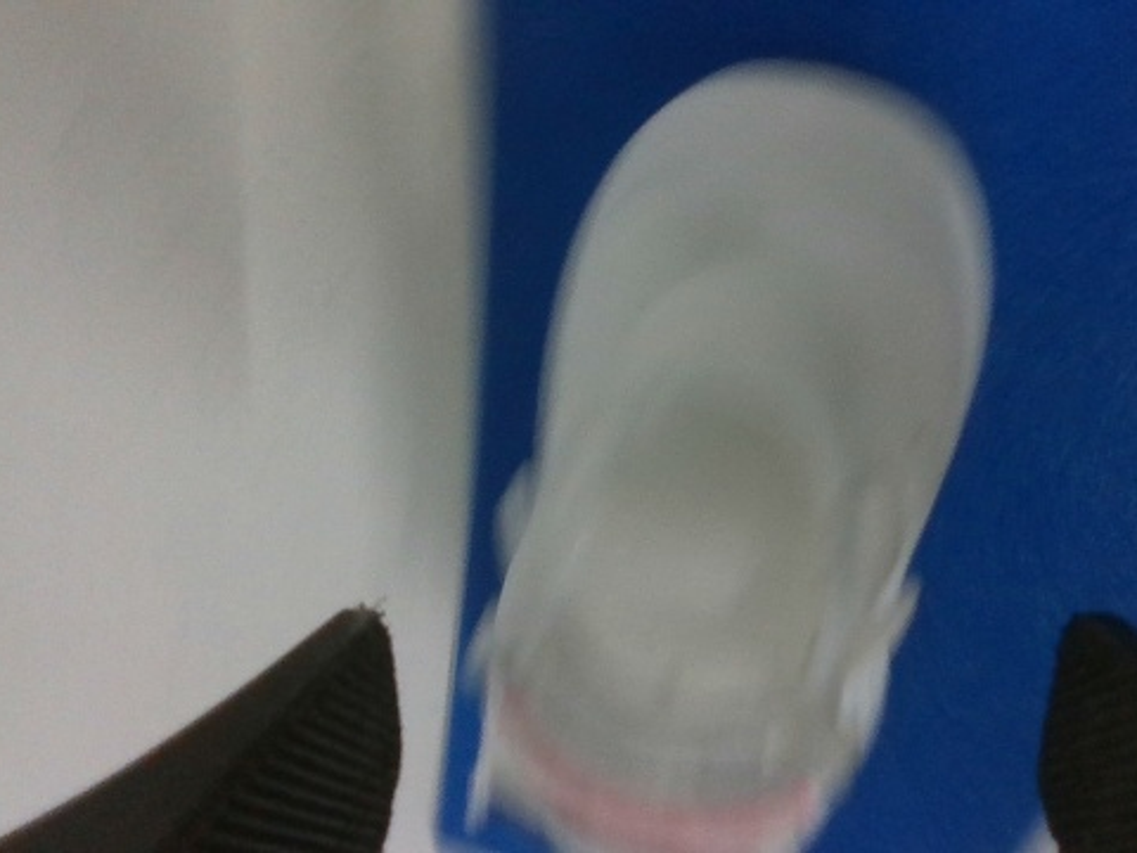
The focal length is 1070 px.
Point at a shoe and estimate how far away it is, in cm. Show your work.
Location: (726, 451)
Endpoints: (543, 423), (924, 519)
Span in pixels = √((924 - 543)² + (519 - 423)²) = 393 px
Physical span ≈ 5.7 cm
Distance from the camera = focal length · physical span / span in pixels = 1070 · 5.7 / 393 = 15.5 cm
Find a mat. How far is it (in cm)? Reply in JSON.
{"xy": [1131, 283], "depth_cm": 13.2}
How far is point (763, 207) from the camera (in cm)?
13.6
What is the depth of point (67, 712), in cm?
21.3
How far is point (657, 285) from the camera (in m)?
0.14
